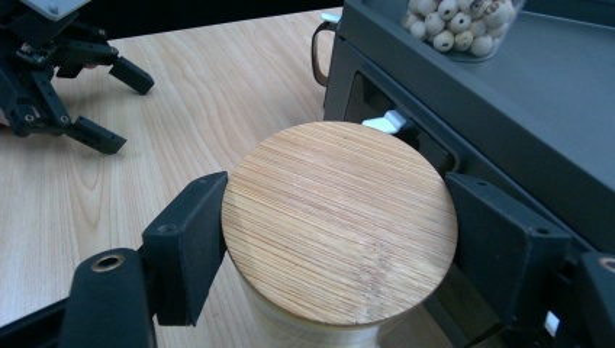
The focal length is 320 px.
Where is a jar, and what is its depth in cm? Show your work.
Location: (341, 231)
Endpoints: (224, 234), (457, 234)
Apparent size = 457 − 224 = 233 px
Physical size ≈ 6.3 cm
Depth = focal length × physical size ÷ apparent size = 320 × 6.3 ÷ 233 = 8.7 cm
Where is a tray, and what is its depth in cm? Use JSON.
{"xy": [509, 118], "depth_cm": 11.9}
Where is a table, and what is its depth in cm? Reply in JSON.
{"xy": [219, 87], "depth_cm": 36.7}
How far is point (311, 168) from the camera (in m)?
0.097
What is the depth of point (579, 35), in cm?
23.8
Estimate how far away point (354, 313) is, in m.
0.071
